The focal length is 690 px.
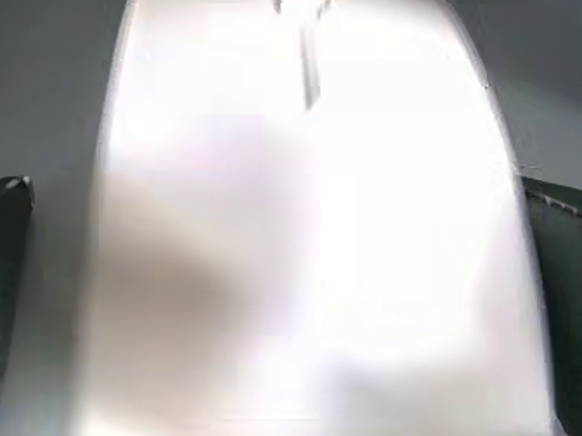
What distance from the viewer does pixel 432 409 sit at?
0.253 ft

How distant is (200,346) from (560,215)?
4.6cm

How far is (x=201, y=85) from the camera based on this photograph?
0.294 feet

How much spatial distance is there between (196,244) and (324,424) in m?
0.024

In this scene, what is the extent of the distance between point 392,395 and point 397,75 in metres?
0.044

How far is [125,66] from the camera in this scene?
0.091 metres

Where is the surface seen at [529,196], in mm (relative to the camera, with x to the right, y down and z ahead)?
(31, -3, 94)

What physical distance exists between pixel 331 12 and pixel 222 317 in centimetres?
4.9

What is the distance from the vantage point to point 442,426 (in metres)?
0.077

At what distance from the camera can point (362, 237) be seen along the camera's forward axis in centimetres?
8.4

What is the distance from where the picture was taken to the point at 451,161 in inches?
3.58

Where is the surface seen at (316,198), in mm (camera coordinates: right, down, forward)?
(3, -3, 85)

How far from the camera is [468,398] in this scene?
78 millimetres

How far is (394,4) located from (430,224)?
1.56 inches

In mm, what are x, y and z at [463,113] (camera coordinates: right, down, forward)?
(23, -15, 96)

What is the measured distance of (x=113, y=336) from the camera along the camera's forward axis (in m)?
0.074

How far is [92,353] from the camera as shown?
0.243 ft
